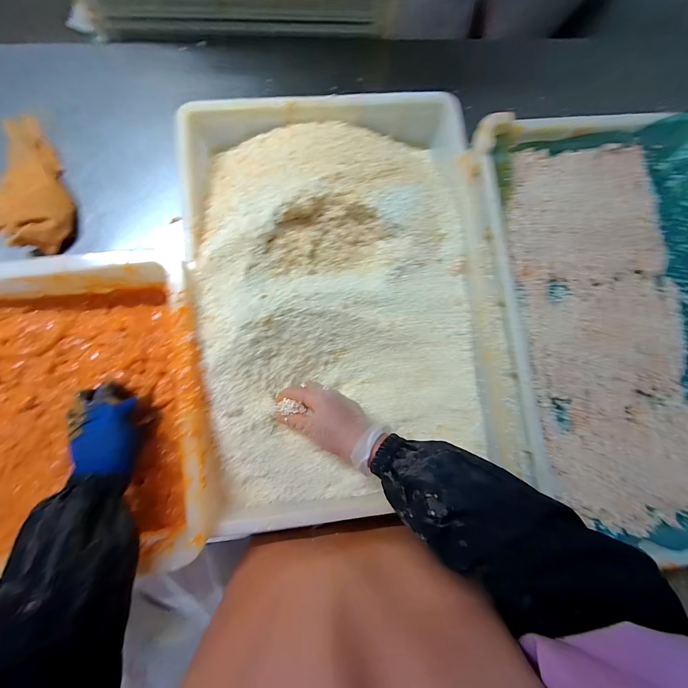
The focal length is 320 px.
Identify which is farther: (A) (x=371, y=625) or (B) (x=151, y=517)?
(B) (x=151, y=517)

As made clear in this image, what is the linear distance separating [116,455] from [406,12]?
237.2 centimetres

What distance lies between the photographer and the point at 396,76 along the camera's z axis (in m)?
0.895

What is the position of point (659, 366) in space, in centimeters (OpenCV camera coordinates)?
(48.2, 3.5, 49.7)

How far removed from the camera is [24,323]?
475 mm

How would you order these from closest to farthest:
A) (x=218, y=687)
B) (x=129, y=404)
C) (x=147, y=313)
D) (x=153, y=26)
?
(x=218, y=687) < (x=129, y=404) < (x=147, y=313) < (x=153, y=26)

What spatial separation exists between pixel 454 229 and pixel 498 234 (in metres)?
0.080

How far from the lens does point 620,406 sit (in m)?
0.469

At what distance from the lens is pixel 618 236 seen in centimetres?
49.1

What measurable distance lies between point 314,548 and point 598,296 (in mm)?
544

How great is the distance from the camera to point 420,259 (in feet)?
1.631

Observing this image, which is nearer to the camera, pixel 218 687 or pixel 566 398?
pixel 218 687

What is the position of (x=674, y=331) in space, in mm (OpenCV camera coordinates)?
(516, -20, 507)

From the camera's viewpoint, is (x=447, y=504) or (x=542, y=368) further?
(x=542, y=368)

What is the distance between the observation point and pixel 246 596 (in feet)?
1.226

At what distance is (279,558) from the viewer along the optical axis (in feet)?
1.421

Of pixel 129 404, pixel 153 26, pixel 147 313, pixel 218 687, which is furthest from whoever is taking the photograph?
pixel 153 26

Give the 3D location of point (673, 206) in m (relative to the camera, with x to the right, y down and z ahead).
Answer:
(0.563, -0.235, 0.556)

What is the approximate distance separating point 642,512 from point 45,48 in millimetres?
1335

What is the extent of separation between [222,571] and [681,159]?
1061mm

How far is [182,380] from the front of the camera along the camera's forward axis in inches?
15.81

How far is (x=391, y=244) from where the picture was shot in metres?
0.501

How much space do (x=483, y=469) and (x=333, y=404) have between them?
0.603 ft
